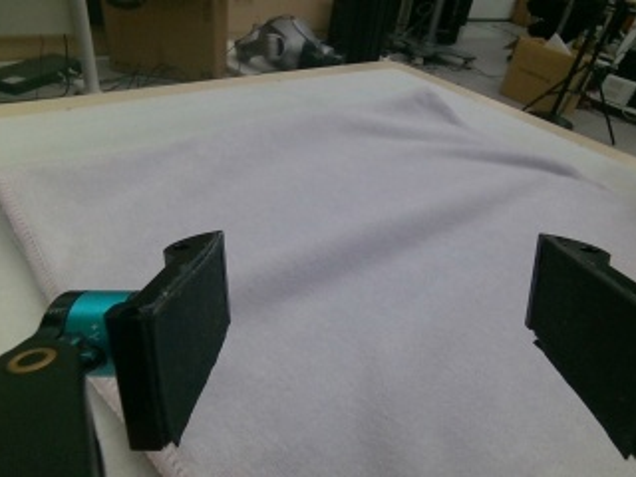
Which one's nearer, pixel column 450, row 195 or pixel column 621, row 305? Pixel column 621, row 305 is nearer.
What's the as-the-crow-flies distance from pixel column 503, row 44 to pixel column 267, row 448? It's about 181.4 inches.
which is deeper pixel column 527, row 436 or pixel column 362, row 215 Pixel column 362, row 215 is deeper.
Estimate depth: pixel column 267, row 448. Pixel column 267, row 448 sits about 5.7 inches away.
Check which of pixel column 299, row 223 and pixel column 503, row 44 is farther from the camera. The farther one is pixel column 503, row 44.
